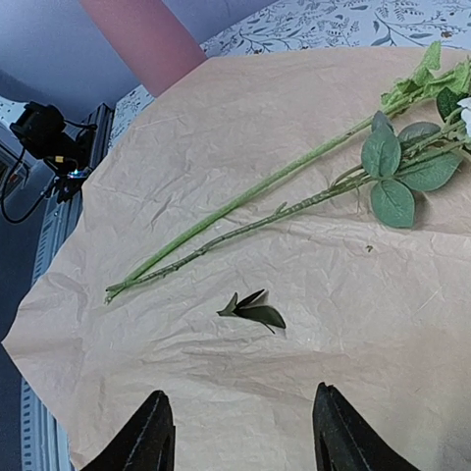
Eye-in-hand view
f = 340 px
Before grasping, the arm should get the green leaf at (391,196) into the image centre. Should the camera yaw right or left?
[a] left [b] right
[b]
Once the photo is flipped left to right, which side of the frame holds the green leaf, right or left?
[a] left [b] right
[a]
